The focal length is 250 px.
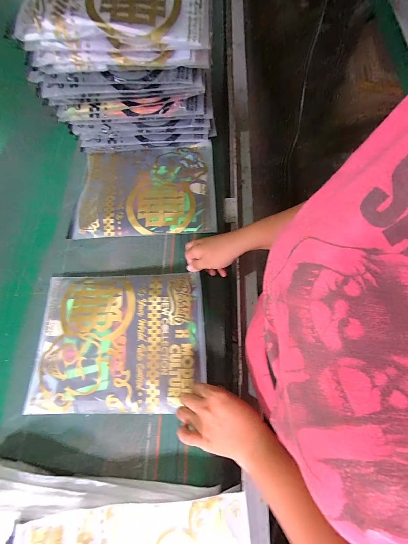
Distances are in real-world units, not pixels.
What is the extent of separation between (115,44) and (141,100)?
0.092 metres

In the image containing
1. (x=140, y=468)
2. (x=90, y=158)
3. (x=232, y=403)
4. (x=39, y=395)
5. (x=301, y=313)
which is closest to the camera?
(x=301, y=313)

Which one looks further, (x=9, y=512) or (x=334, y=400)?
(x=9, y=512)

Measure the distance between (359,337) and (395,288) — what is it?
0.131ft

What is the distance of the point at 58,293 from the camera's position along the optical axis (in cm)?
48.9

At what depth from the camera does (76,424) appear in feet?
1.377

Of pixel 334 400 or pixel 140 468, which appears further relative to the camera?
pixel 140 468

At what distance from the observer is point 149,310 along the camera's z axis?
444 millimetres

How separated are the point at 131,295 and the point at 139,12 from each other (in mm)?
452

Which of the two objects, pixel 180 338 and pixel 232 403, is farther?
pixel 180 338

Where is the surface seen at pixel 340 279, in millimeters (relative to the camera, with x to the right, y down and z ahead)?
(106, 6, 191)

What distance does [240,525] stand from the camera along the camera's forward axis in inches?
13.13

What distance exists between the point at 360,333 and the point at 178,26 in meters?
0.503

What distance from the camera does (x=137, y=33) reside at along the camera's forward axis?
0.388 m

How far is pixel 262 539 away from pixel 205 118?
749 millimetres

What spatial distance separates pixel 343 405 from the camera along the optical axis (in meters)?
0.169

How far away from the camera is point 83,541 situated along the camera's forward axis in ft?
1.102

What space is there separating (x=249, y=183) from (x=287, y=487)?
531 millimetres

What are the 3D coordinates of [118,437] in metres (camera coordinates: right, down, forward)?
(-0.142, 0.274, 0.409)

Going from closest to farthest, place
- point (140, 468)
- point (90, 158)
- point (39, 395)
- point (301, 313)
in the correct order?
point (301, 313), point (140, 468), point (39, 395), point (90, 158)

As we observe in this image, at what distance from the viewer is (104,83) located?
1.534 ft

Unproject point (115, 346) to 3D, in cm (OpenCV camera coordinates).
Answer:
(-15.8, 13.3, 44.2)

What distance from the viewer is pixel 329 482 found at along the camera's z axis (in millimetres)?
169
